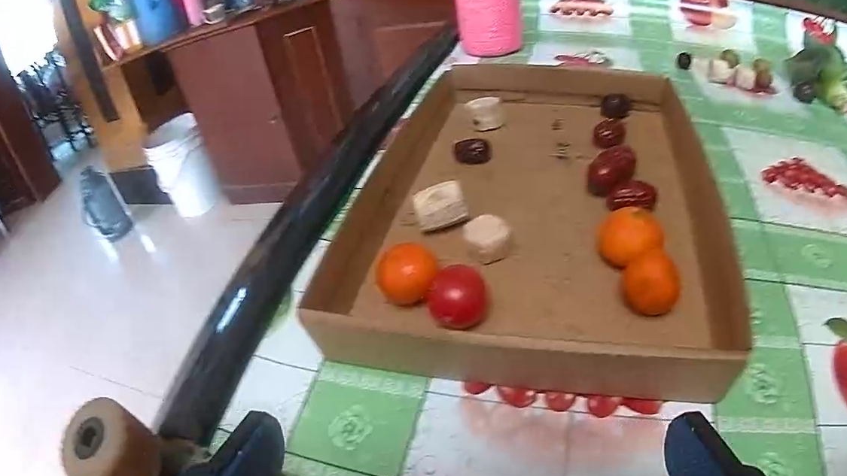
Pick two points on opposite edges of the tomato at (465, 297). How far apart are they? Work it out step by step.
Physical span ≈ 2.9 cm
Opposite edges: (428, 297), (488, 297)
Apparent span = 488 − 428 = 60 px
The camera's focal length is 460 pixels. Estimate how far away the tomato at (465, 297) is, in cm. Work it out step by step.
Depth = focal length × physical span ÷ apparent span = 460 × 2.9 ÷ 60 = 22.2 cm
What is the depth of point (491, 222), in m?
0.26
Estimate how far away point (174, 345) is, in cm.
120.3
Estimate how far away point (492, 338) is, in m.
0.18
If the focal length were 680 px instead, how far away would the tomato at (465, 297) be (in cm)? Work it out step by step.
Depth = focal length × physical span ÷ apparent span = 680 × 2.9 ÷ 60 = 32.9 cm
